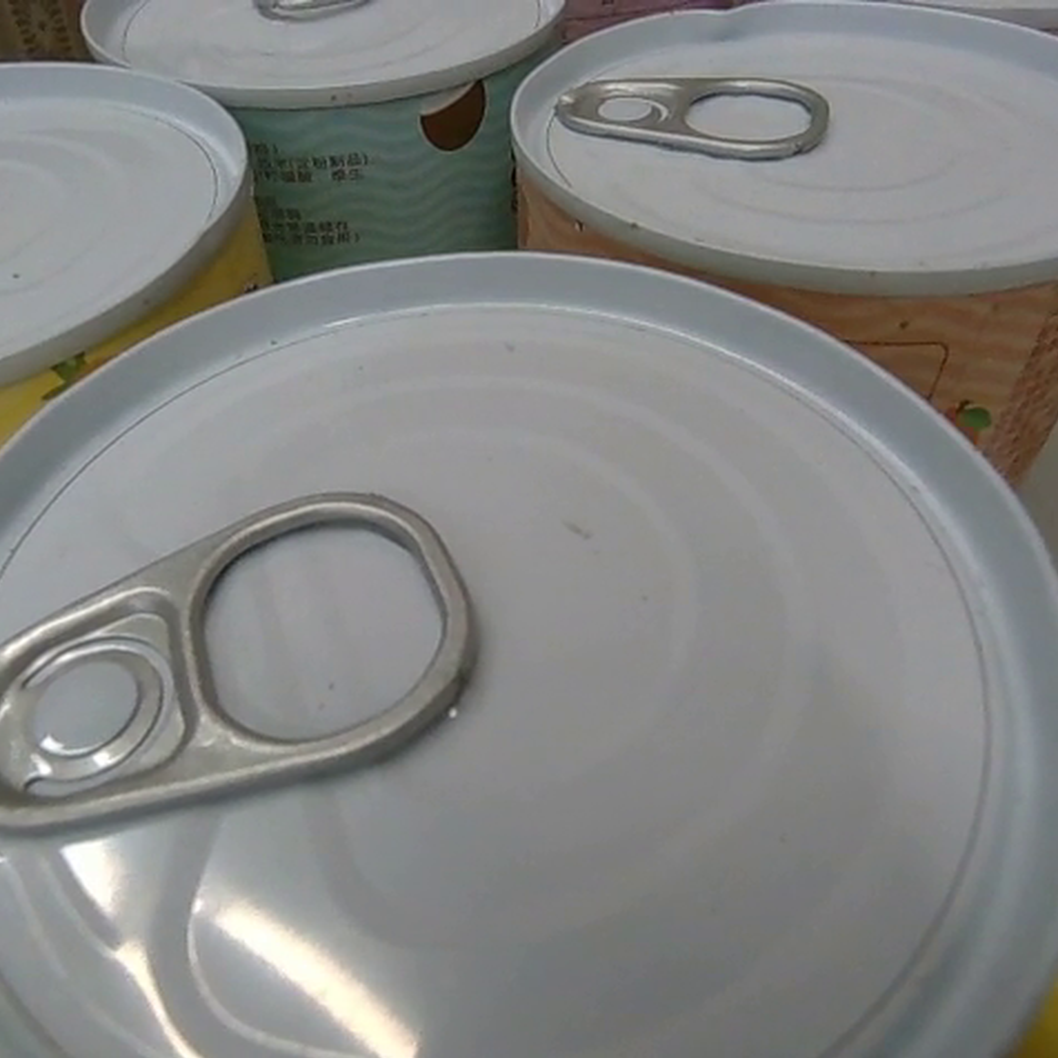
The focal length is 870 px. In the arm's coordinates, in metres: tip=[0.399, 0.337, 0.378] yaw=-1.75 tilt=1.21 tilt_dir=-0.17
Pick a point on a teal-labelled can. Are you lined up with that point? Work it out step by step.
Teal-labelled can: pixel (370, 105)
Spot straight below the gripper: (493, 863)
Error right in the image ≈ -0.014 m
Error up in the image ≈ 0.080 m
Image right, in the arm's axes = (cos(yaw), sin(yaw)) = (cos(-1.75), sin(-1.75)) = (-0.178, -0.984)
Image up, in the arm's axes = (-sin(yaw), cos(yaw)) = (0.984, -0.178)
Move = error right * image right + error up * image up = -0.014 * (-0.178, -0.984) + 0.080 * (0.984, -0.178) = (0.081, 0.000) m
Goal = tip + move = (0.399, 0.337) + (0.081, 0.000) = (0.480, 0.337) m
Distance to move = sqrt(0.081^2 + 0.000^2) = 0.081 m
Lined up (within 0.02 m)? 0.081 >= 0.02, so no
